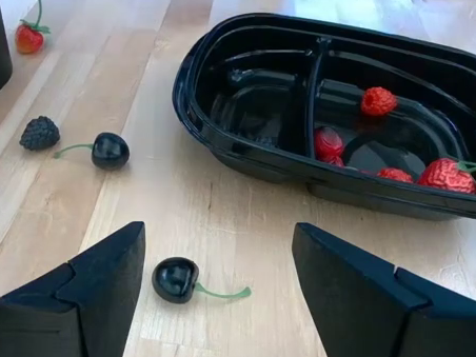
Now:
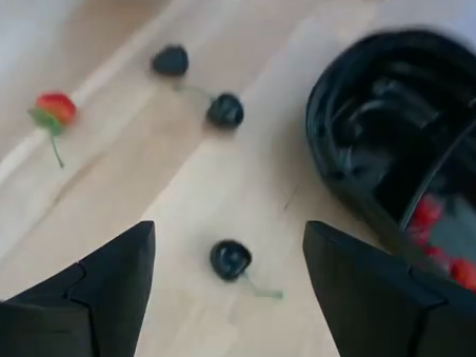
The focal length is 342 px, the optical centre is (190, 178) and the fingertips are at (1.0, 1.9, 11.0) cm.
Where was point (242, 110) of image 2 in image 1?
[124, 141]
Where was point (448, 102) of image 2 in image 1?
[294, 65]
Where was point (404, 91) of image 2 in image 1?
[258, 71]
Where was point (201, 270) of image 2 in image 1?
[153, 307]
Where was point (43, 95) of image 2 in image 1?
out of view
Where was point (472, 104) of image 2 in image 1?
[309, 54]
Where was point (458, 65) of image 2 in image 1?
[281, 31]
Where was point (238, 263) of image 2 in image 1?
[183, 278]
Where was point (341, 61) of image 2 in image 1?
[186, 63]
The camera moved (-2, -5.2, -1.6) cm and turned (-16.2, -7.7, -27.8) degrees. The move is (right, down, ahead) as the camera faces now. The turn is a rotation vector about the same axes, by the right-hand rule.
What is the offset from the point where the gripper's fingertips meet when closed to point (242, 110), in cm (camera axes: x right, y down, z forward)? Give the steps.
Same point in image 1: (124, 141)
Lens distortion: small
Without the rotation = (124, 141) rotated by (16.2, 7.7, 27.8) degrees = (216, 24)
Parallax in y = 24 - 110 = -86 px
Pixels from centre = 24 - 178 = -154 px
Depth = (focal length * move down - pixels from centre * move ahead) / parallax = (342 * (-5.2) - (-154) * (-1.6)) / (-86) = (-1778.4 - 246.4) / (-86) = -2024.8 / (-86) = 23.5 cm
Right of the camera = (x - centre x) * depth / focal length = (242 - 190) * 23.5 / 342 = 3.6 cm
Down from the camera = (y - centre y) * depth / focal length = (110 - 178) * 23.5 / 342 = -4.7 cm
Offset = (right, down, depth) - fingertips = (3.6, -4.7, 23.5) - (1.0, 1.9, 11.0) = (2.6, -6.6, 12.5) cm
Would the fingertips close on that exact spot? no
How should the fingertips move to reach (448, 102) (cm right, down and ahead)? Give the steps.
Same point in image 1: (294, 65)
Lens distortion: small
Without the rotation = (294, 65) rotated by (16.2, 7.7, 27.8) degrees = (438, 26)
Parallax in y = 26 - 102 = -76 px
Pixels from centre = 26 - 178 = -152 px
Depth = (focal length * move down - pixels from centre * move ahead) / parallax = (342 * (-5.2) - (-152) * (-1.6)) / (-76) = (-1778.4 - 243.2) / (-76) = -2021.6 / (-76) = 26.6 cm
Right of the camera ~ 20.3 cm
Down from the camera ~ -6.0 cm
Offset = (right, down, depth) - fingertips = (20.3, -6.0, 26.6) - (1.0, 1.9, 11.0) = (19.3, -7.9, 15.6) cm
Would the fingertips close on that exact spot? no
